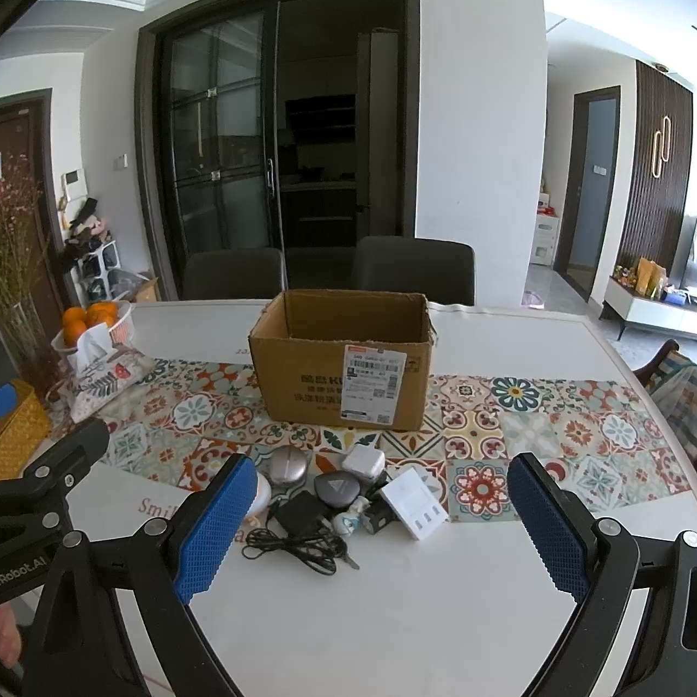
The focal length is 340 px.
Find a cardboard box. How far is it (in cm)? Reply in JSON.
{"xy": [323, 349], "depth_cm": 41.5}
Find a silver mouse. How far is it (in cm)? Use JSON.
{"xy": [287, 464], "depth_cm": 40.6}
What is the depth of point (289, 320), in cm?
57.1
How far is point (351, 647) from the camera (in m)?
0.25
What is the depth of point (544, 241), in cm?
340.4
